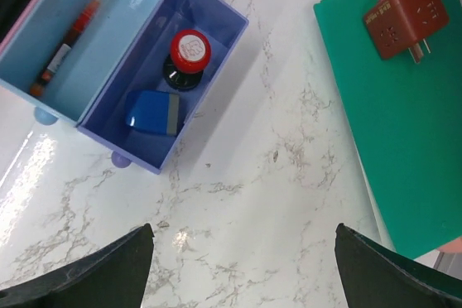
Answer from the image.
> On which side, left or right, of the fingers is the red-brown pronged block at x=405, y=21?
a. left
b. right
b
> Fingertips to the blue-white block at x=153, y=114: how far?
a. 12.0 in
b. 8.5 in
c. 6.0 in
b
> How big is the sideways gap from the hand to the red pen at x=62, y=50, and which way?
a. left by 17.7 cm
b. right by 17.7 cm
a
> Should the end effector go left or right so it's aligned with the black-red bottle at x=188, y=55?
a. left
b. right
a
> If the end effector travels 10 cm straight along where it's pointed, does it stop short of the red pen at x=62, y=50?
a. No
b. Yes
b
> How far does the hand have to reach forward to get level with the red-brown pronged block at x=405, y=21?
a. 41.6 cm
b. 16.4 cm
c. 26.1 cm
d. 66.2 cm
c
